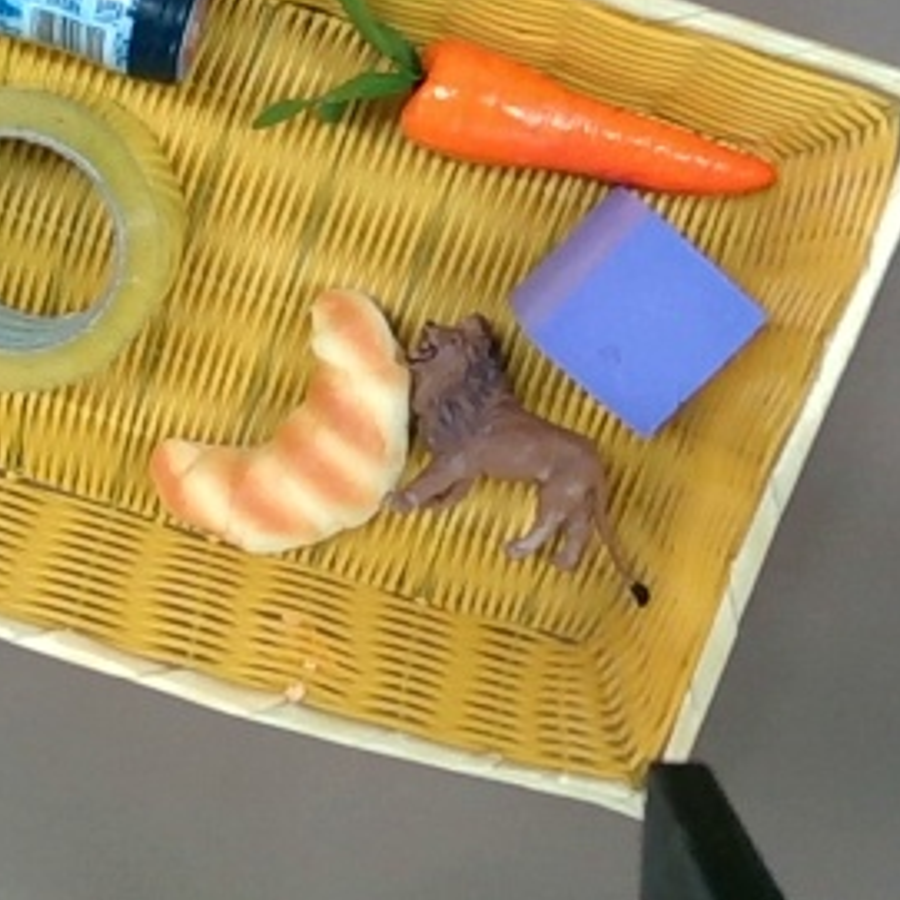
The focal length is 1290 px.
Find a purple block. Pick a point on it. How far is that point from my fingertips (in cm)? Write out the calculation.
Where the fingertips would meet: at (279, 792), depth ≈ 16.4 cm
Purple block: at (635, 307), depth ≈ 45.0 cm
Ahead = object depth - fingertip depth = 45.0 - 16.4 = 28.6 cm
Right of the fingertips ≈ 10.6 cm
Down from the fingertips ≈ -6.6 cm
Straight-line distance = √(ahead² + right² + down²) = √(28.6² + 10.6² + (-6.6)²) = 31.2 cm
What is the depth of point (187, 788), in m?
0.569
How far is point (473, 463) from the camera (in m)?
0.495
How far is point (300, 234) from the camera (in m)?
0.511
